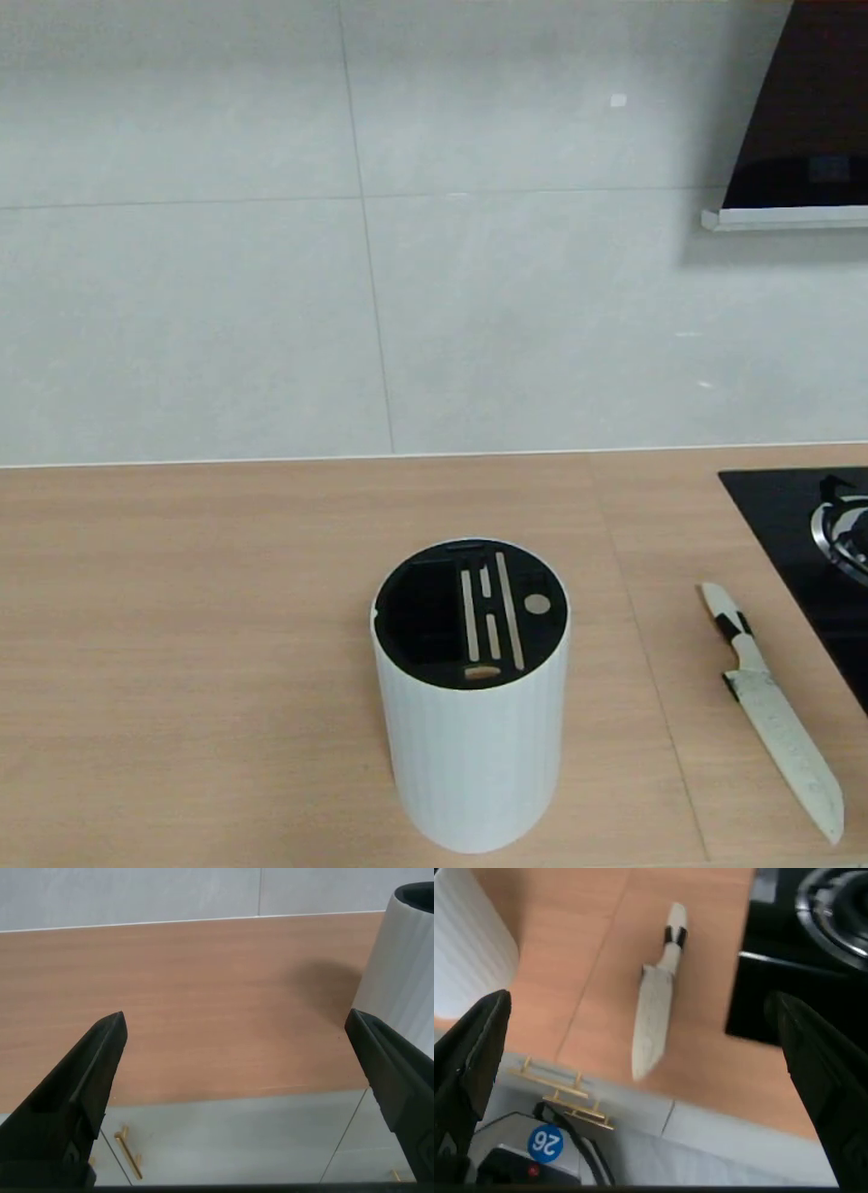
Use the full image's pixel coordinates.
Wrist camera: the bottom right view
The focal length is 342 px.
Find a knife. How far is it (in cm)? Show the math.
Position in the image: (655, 1013)
Endpoints: (640, 988), (673, 995)
Size in pixels = √((673 − 640)² + (995 − 988)²) = 34 px
Actual size ≈ 4.6 cm
Depth = focal length × actual size ÷ size in pixels = 342 × 4.6 ÷ 34 = 46.3 cm
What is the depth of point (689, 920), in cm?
51.6
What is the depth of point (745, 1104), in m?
0.399
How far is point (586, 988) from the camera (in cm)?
47.6
